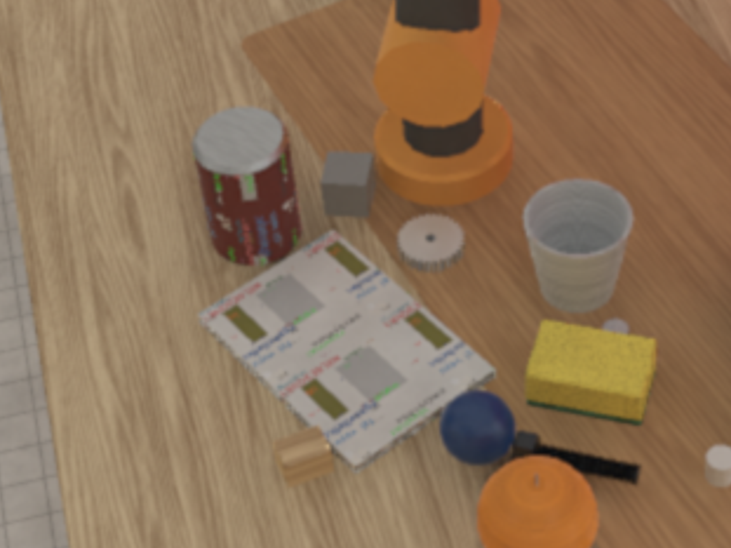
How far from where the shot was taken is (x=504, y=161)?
149.9 cm

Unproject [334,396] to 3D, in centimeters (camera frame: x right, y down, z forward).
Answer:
(-2.2, 9.0, 136.8)

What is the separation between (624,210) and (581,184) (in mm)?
40

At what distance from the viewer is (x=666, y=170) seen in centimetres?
151.3

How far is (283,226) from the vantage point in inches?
57.20

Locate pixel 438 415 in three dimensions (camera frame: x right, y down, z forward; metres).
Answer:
(0.053, 0.103, 1.359)

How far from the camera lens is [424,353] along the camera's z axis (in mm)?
1389

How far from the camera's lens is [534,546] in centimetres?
121.1

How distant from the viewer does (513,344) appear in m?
1.40

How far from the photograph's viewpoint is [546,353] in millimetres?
1345

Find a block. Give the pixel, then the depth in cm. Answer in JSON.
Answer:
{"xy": [304, 457], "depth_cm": 131.2}

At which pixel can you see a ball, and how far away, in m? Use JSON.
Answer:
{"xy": [478, 426], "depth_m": 1.289}

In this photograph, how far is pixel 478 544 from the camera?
1282 millimetres

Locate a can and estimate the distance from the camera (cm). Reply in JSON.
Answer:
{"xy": [247, 186], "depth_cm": 140.6}
